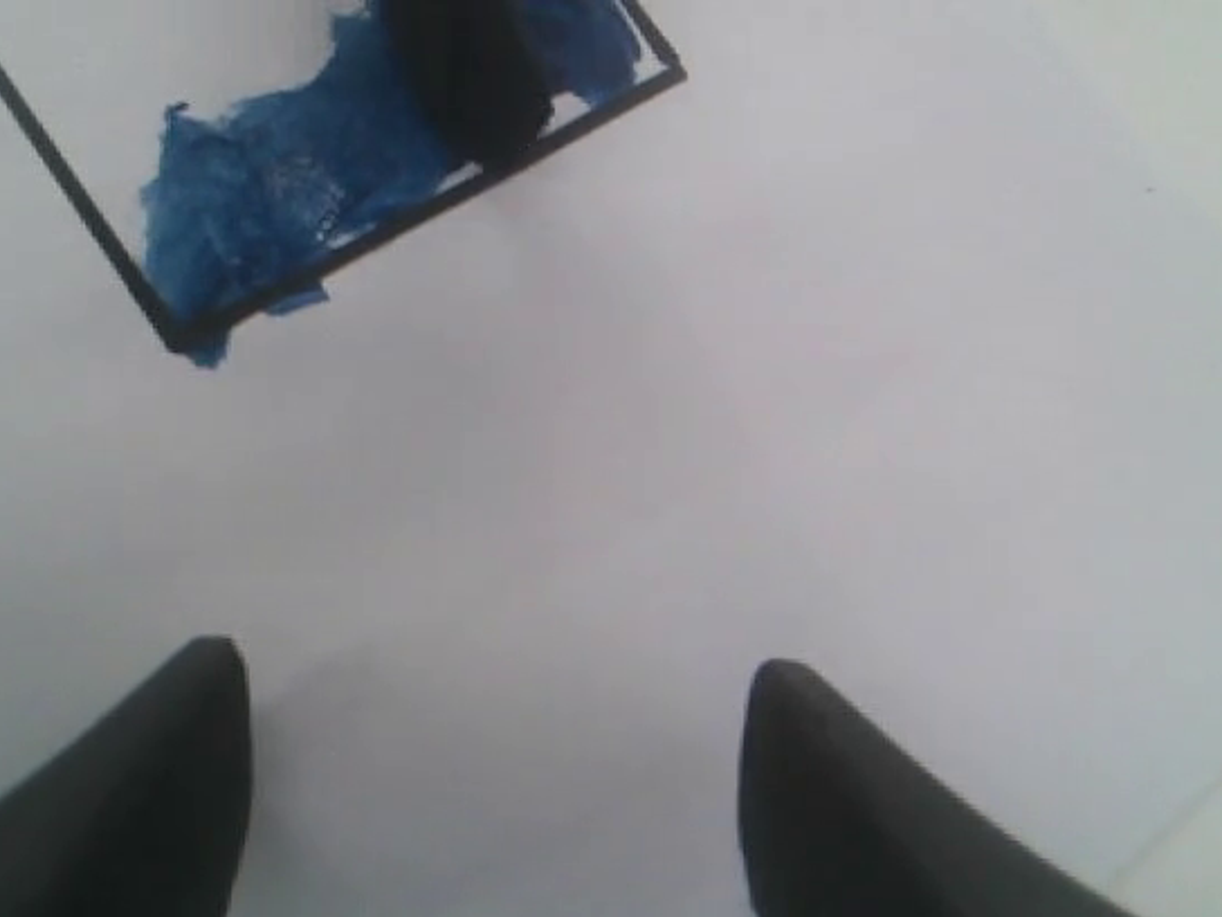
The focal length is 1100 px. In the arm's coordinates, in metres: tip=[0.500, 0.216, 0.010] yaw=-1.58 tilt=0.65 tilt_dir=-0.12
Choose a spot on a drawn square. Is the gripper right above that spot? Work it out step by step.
Drawn square: pixel (284, 189)
Going straight down, the gripper lands at: (494, 791)
Offset right in the image ≈ -0.032 m
Offset up in the image ≈ 0.083 m
Image right, in the arm's axes = (cos(yaw), sin(yaw)) = (cos(-1.58), sin(-1.58)) = (-0.009, -1.000)
Image up, in the arm's axes = (-sin(yaw), cos(yaw)) = (1.000, -0.009)
Move = offset right × image right + offset up × image up = -0.032 × (-0.009, -1.000) + 0.083 × (1.000, -0.009) = (0.083, 0.031) m
Target = tip + move = (0.500, 0.216) + (0.083, 0.031) = (0.583, 0.247) m
Length of the move = √(0.083² + 0.031²) = 0.089 m
Lined up (within 0.02 m)? 0.089 ≥ 0.02, so no
